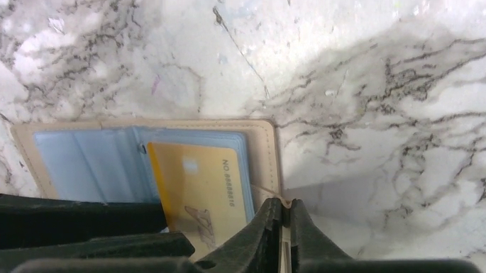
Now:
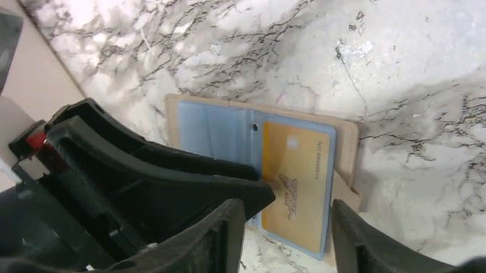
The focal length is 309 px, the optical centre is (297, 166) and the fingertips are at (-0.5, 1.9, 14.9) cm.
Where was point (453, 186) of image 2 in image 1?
[387, 179]
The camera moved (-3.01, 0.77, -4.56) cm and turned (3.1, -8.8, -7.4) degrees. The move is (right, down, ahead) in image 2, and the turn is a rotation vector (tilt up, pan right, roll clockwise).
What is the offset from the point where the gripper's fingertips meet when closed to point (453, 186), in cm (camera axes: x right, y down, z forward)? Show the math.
Same point in image 1: (387, 179)
Lens distortion: small
Without the rotation = (387, 179) rotated by (-3.1, 8.8, 7.4) degrees = (438, 213)
Disparity in y = 213 - 186 = 27 px
Pixels from centre = 213 - 166 = 47 px
Depth = (focal length × move down - pixels from centre × move ahead) / disparity = (309 × 0.77 - 47 × (-4.56)) / 27 = (237.93 - (-214.32)) / 27 = 452.25 / 27 = 16.8 cm
Right of the camera = (x - centre x) × depth / focal length = (453 - 297) × 16.8 / 309 = 8.5 cm
Down from the camera = (y - centre y) × depth / focal length = (186 - 166) × 16.8 / 309 = 1.1 cm
From the fingertips = (right, down, depth) - fingertips = (8.5, 1.1, 16.8) - (-0.5, 1.9, 14.9) = (9.0, -0.8, 1.9) cm
Is that point where the fingertips would close? no
